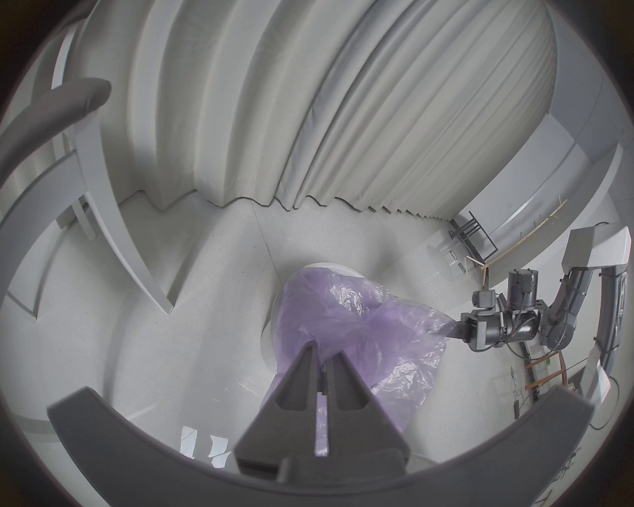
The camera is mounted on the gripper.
- depth to the spot at pixel (327, 123) (m): 0.44
- measured depth of the spot at pixel (379, 219) (m): 1.11
- the spot at pixel (394, 185) farther than the spot at pixel (299, 188) by (m): 0.29
- the spot at pixel (347, 110) depth from viewpoint (m): 0.43
- farthest of the spot at pixel (458, 236) and the spot at pixel (228, 367): spot at pixel (458, 236)
